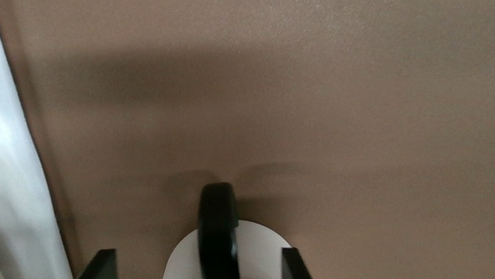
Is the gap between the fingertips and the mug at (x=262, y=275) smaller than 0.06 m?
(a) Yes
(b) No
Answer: a
